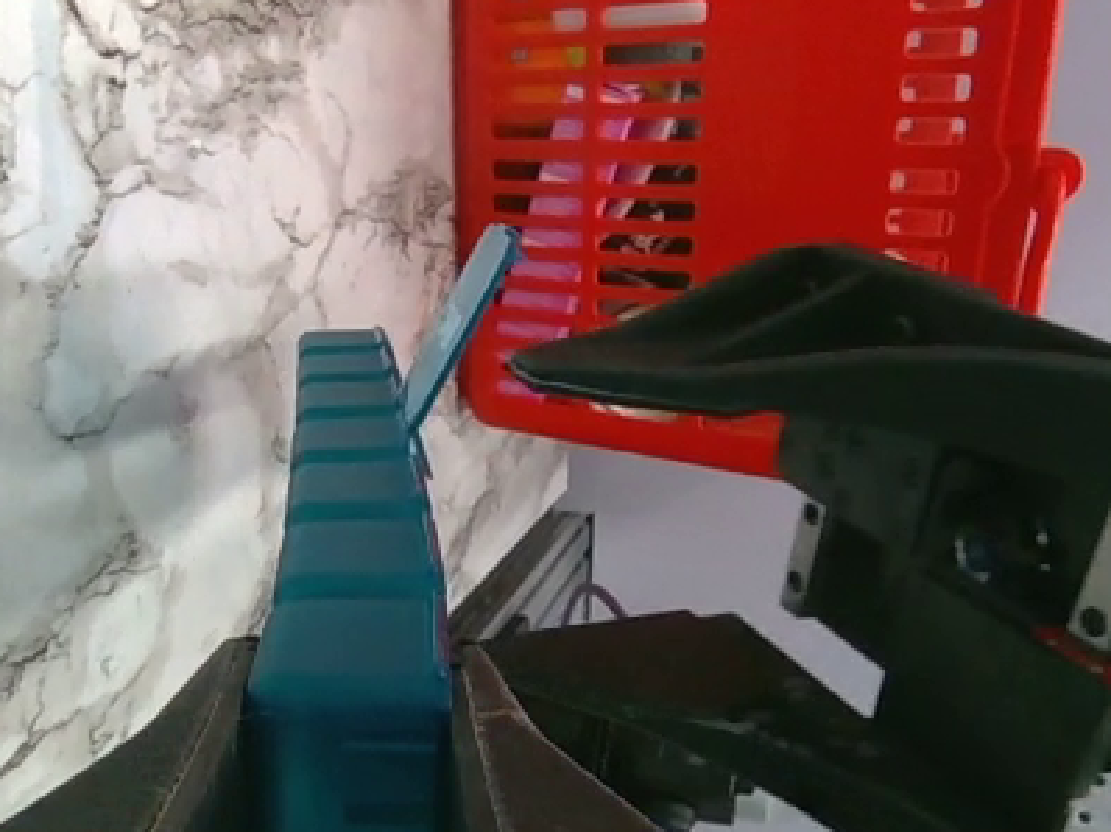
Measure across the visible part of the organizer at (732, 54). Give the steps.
Real size ≈ 24.7 cm
Edge pixels: (459, 160), (1078, 160)
Size in the image = 1078 - 459 = 619 px
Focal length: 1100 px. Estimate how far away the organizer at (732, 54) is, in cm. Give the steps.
Distance from the camera = focal length · real size / size in the image = 1100 · 24.7 / 619 = 43.9 cm
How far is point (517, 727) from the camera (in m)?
0.109
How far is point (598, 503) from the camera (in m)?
0.886
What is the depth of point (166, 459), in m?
0.296
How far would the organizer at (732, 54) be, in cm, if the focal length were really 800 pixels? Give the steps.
Distance from the camera = focal length · real size / size in the image = 800 · 24.7 / 619 = 31.9 cm
